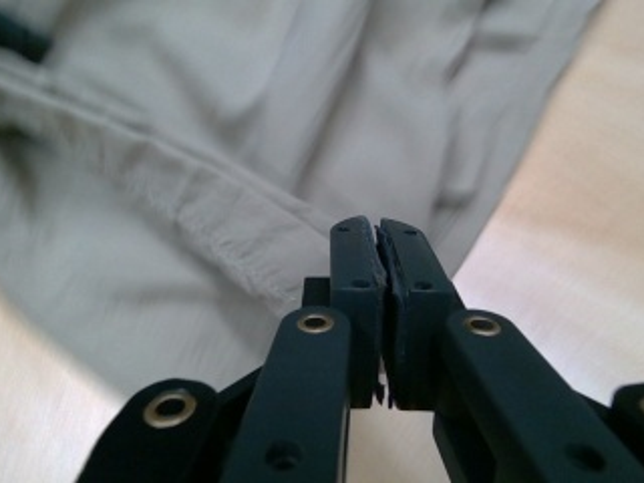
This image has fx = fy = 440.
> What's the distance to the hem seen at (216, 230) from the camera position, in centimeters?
15.9 centimeters
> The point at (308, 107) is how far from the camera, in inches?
7.3 inches
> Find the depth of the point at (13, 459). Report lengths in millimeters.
128 millimeters
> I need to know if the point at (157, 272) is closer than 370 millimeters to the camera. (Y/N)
Y
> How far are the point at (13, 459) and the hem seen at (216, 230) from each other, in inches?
3.5 inches
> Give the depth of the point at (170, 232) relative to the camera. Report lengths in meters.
0.164 meters
